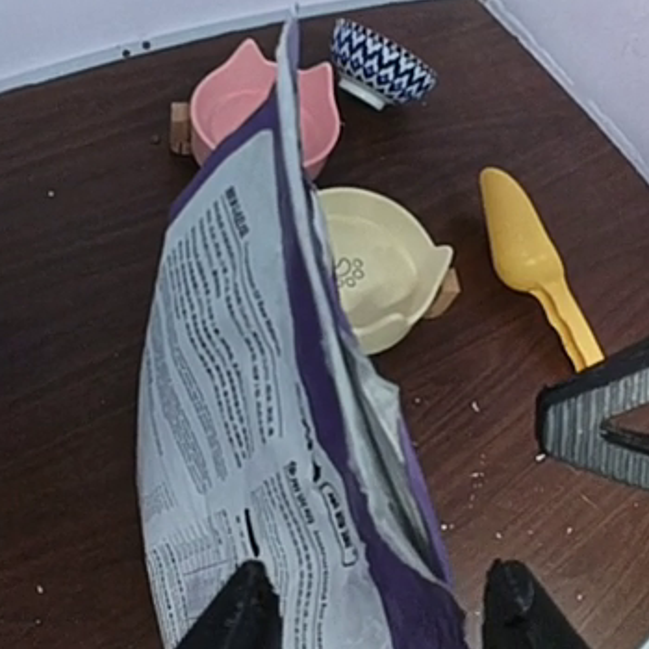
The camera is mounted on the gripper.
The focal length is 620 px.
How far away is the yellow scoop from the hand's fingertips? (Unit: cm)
44.5 cm
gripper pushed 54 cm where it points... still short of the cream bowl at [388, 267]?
No
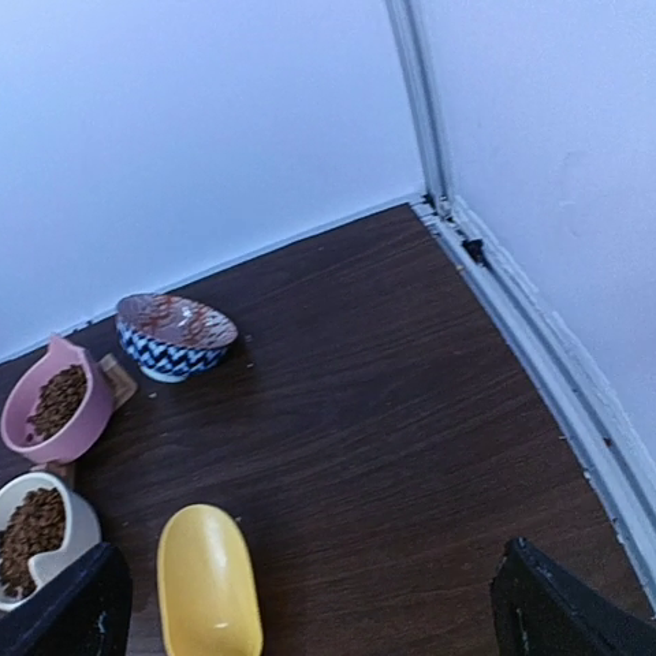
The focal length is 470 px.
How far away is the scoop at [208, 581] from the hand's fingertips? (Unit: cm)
20.2 cm
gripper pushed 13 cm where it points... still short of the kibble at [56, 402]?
Yes
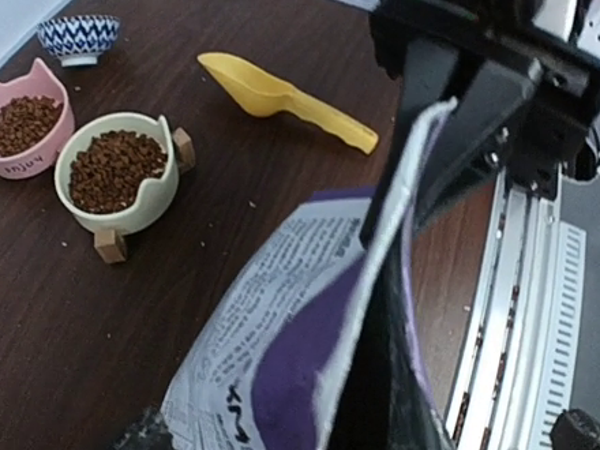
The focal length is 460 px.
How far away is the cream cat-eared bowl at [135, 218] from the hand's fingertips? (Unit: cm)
36.6 cm
